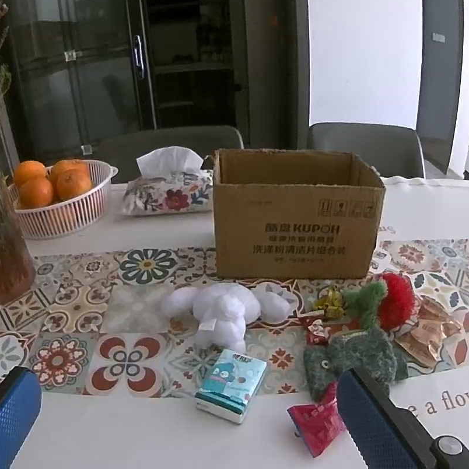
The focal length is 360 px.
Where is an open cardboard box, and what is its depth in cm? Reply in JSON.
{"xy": [295, 228], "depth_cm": 46.2}
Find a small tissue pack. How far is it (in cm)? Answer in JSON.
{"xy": [231, 385], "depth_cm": 35.2}
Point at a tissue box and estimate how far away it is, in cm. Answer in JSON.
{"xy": [170, 187], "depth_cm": 68.8}
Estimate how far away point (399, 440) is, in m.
0.070
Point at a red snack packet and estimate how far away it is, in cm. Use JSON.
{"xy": [315, 426], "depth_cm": 30.7}
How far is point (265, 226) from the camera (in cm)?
46.6
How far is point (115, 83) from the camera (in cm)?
154.4
